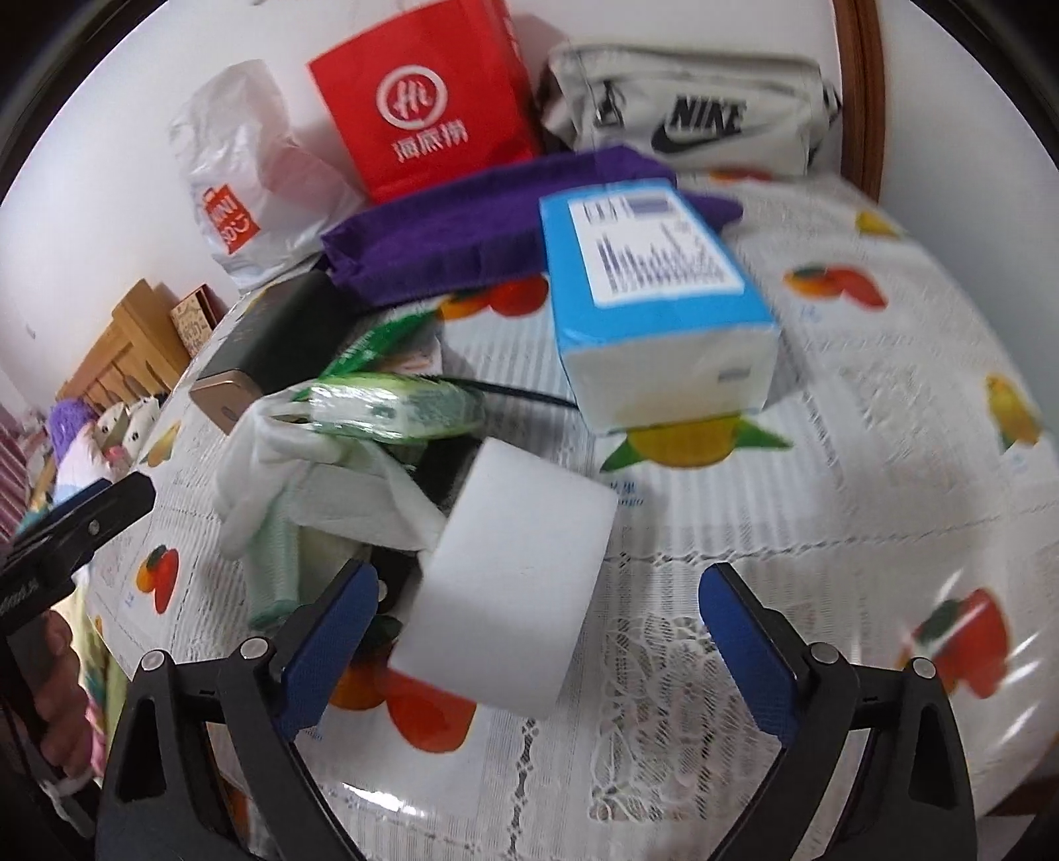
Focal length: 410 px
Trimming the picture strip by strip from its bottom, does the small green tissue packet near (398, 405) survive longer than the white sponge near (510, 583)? yes
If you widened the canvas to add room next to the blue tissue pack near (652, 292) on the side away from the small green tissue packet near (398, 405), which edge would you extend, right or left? right
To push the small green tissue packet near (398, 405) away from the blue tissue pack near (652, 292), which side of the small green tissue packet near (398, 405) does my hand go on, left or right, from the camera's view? right
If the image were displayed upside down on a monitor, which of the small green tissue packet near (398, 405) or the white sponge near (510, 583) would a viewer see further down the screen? the small green tissue packet
